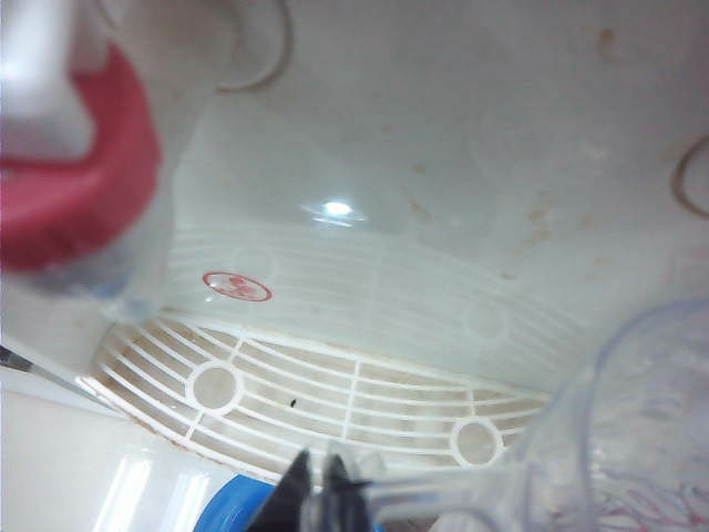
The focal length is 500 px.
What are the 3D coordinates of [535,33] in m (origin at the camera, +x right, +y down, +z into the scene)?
(0.025, -0.033, 0.072)

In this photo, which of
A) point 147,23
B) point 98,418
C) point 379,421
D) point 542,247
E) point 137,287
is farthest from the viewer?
point 98,418

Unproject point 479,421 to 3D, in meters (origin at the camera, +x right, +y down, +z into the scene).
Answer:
(0.053, 0.071, 0.232)

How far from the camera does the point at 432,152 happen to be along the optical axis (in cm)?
9.9

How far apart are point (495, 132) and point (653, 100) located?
0.025 meters

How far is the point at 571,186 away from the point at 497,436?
0.529 ft

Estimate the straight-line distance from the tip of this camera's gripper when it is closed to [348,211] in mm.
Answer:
60

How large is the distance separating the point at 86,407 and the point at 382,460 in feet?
1.919

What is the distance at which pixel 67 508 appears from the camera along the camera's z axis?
62.0 centimetres

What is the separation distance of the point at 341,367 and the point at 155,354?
8.3cm

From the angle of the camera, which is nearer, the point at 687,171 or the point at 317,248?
the point at 687,171

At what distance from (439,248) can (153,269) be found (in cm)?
11.0

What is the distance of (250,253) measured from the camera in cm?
15.8

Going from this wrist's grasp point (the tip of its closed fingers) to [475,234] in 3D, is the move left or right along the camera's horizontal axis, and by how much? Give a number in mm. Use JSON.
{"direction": "right", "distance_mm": 37}

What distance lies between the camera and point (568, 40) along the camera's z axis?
7.2 cm

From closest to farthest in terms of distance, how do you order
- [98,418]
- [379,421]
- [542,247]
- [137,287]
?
[542,247], [137,287], [379,421], [98,418]

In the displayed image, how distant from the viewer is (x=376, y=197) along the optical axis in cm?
11.7

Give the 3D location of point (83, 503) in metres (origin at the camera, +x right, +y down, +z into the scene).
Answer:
(-0.347, 0.292, 0.624)

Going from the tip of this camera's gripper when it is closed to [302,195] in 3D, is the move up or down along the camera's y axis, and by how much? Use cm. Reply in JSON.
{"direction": "up", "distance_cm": 5.5}

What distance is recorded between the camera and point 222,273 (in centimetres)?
17.9

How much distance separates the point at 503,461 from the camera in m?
0.225

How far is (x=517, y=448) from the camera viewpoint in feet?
0.745

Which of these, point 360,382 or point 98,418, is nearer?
point 360,382

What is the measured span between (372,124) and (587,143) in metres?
0.039

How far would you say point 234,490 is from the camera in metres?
0.522

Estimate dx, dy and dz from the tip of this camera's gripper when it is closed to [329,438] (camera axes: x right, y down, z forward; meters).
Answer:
(-0.006, 0.037, 0.127)

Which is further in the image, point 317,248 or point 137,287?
point 137,287
